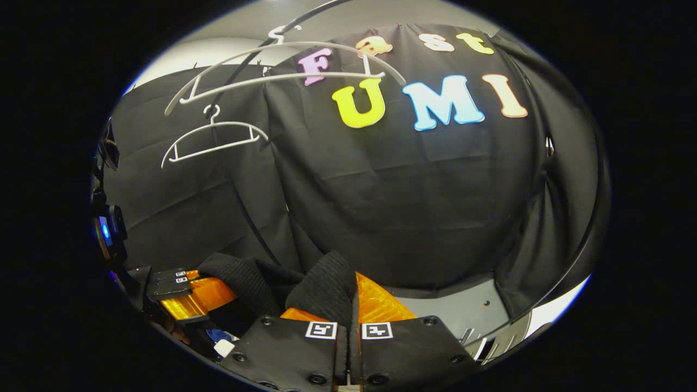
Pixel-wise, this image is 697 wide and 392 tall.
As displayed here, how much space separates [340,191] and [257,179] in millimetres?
520

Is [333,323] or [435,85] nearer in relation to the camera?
[333,323]

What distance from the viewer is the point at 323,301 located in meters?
0.092

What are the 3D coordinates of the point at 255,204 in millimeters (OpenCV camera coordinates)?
(-558, 28, 925)

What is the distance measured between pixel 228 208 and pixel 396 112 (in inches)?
41.05

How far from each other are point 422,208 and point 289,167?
808mm

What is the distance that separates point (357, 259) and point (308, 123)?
3.174 ft

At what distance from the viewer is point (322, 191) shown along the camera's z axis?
3.189 feet

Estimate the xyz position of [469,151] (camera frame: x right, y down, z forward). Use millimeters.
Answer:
(520, -243, 603)

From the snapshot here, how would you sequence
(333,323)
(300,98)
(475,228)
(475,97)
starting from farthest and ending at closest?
1. (300,98)
2. (475,228)
3. (475,97)
4. (333,323)

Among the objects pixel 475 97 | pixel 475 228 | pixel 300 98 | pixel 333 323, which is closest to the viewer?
pixel 333 323

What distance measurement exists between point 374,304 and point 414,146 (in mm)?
755

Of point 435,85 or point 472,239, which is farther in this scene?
point 472,239

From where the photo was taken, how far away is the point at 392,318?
0.075m

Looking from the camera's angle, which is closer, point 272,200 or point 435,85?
point 435,85

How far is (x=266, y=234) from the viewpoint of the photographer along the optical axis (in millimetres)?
958

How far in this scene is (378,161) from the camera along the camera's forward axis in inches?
31.27

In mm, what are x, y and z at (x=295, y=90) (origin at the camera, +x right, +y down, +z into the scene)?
(-360, -826, 904)

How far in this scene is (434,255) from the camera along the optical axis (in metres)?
0.816

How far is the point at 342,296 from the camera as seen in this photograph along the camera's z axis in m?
0.097

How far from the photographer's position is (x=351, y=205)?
0.913 m

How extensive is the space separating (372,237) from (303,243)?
489 mm

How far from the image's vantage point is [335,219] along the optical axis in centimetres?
97.8
